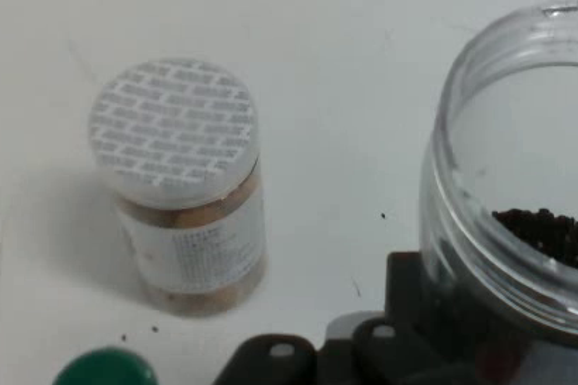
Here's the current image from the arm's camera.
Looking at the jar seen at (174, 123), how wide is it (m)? 0.057 m
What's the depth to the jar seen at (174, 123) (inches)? 13.1 in
